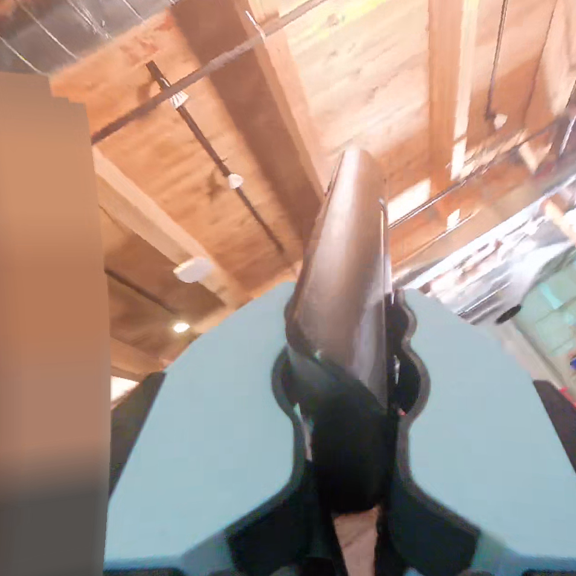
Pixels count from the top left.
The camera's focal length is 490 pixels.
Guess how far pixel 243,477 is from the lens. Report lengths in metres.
0.073 m
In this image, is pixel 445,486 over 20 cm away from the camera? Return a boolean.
False
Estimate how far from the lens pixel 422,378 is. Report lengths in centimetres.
9.1 cm
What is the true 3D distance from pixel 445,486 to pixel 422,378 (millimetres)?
26 mm
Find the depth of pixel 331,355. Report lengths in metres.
0.093 m
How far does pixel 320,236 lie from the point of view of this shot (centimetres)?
12.9 cm
